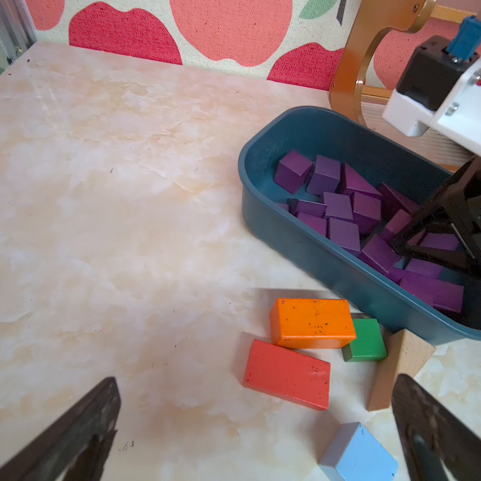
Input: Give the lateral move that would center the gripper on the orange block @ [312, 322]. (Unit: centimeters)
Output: From here, 4.5 centimeters to the right.
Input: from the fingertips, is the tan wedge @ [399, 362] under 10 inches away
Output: yes
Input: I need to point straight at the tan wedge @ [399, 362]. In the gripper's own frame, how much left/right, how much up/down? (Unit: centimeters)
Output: Move 10.6 centimeters to the right and 7.7 centimeters down.
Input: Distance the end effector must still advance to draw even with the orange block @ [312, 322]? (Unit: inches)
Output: 3.6 inches in the pointing direction.
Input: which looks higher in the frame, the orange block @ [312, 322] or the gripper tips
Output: The orange block @ [312, 322] is higher in the frame.
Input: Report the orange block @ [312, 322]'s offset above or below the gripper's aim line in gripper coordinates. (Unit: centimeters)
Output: You'd move 5.9 centimeters down.
